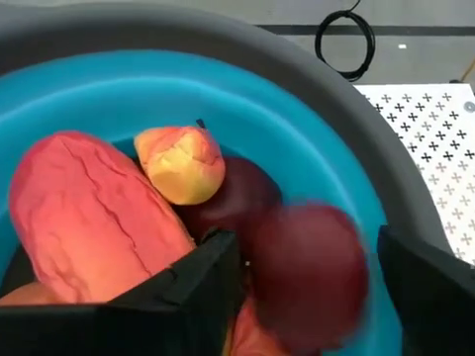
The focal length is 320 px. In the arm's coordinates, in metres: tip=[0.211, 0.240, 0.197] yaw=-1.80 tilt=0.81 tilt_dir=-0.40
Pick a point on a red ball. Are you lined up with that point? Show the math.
Red ball: pixel (309, 267)
Where the gripper would land if it went straight down: (307, 237)
Gap right in the image ≈ -0.001 m
Gap up in the image ≈ -0.012 m
Image right, in the arm's axes = (cos(yaw), sin(yaw)) = (cos(-1.80), sin(-1.80)) = (-0.227, -0.974)
Image up, in the arm's axes = (-sin(yaw), cos(yaw)) = (0.974, -0.227)
Move = gap right × image right + gap up × image up = -0.001 × (-0.227, -0.974) + (-0.012) × (0.974, -0.227) = (-0.011, 0.004) m
New position = tip + move = (0.211, 0.240) + (-0.011, 0.004) = (0.200, 0.244) m
Length of the move = √((-0.011)² + 0.004²) = 0.012 m
Lined up (within 0.02 m)? 0.012 < 0.02, so yes
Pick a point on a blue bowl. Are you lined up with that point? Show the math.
Blue bowl: pixel (287, 115)
Where the gripper would land if it went straight down: (307, 237)
Gap right in the image ≈ -0.005 m
Gap up in the image ≈ 0.053 m
Image right, in the arm's axes = (cos(yaw), sin(yaw)) = (cos(-1.80), sin(-1.80)) = (-0.227, -0.974)
Image up, in the arm's axes = (-sin(yaw), cos(yaw)) = (0.974, -0.227)
Move = gap right × image right + gap up × image up = -0.005 × (-0.227, -0.974) + 0.053 × (0.974, -0.227) = (0.053, -0.007) m
New position = tip + move = (0.211, 0.240) + (0.053, -0.007) = (0.264, 0.233) m
Length of the move = √(0.053² + (-0.007)²) = 0.053 m
Lined up (within 0.02 m)? 0.053 ≥ 0.02, so no
